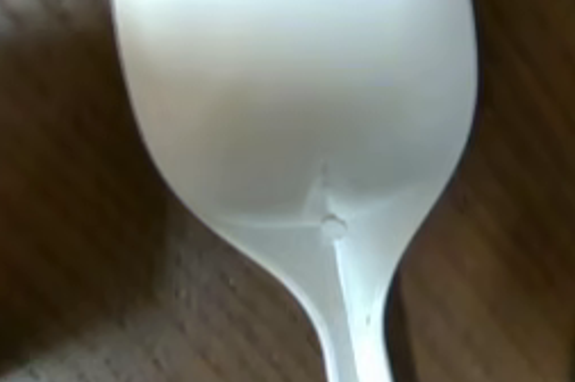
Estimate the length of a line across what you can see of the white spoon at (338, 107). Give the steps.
Physical size ≈ 3.7 cm
Edge pixels: (145, 132), (474, 91)
Apparent size = √((474 - 145)² + (132 - 91)²) = 332 px
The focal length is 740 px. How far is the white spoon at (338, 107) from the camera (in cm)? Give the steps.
Distance from the camera = focal length × physical size / apparent size = 740 × 3.7 / 332 = 8.2 cm
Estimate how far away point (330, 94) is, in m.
0.082
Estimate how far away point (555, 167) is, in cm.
8.9
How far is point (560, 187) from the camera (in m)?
0.090
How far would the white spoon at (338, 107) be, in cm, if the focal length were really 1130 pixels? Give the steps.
Distance from the camera = focal length × physical size / apparent size = 1130 × 3.7 / 332 = 12.6 cm
